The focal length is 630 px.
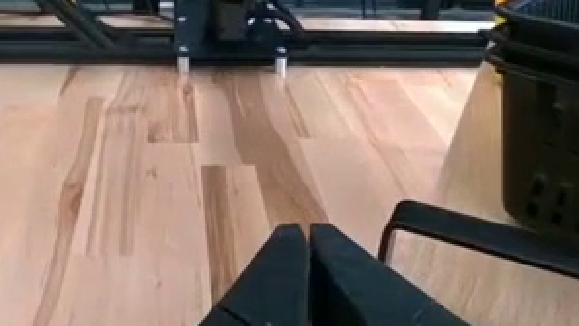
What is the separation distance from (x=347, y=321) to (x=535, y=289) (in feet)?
0.370

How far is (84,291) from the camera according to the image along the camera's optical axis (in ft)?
1.227

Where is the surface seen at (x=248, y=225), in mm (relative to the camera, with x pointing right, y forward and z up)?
(-29, 448, -44)

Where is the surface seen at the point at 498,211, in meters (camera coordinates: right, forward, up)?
(0.066, 0.206, -0.015)

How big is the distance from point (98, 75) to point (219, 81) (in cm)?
12.9

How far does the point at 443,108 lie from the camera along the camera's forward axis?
65.0cm

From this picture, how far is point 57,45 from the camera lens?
701 millimetres

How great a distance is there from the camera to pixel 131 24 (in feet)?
2.611

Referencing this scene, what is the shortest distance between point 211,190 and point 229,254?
8.1 centimetres

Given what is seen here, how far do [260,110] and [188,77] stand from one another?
0.109 metres

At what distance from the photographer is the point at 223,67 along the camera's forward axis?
0.705 m

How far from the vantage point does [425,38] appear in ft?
2.607

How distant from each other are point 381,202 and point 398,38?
1.173ft

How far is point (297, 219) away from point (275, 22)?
37.0 cm

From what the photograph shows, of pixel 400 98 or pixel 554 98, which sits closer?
pixel 554 98

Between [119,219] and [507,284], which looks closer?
[507,284]

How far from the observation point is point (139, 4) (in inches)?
43.05

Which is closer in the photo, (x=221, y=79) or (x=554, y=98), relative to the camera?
(x=554, y=98)

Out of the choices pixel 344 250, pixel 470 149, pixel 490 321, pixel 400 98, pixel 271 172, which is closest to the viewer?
pixel 344 250

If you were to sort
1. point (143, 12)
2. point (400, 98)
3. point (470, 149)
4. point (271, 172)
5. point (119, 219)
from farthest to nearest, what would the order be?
point (143, 12)
point (400, 98)
point (271, 172)
point (119, 219)
point (470, 149)

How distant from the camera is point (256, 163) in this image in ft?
1.728

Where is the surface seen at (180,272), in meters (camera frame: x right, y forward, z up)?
(-0.069, 0.398, -0.068)

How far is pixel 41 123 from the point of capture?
1.828ft
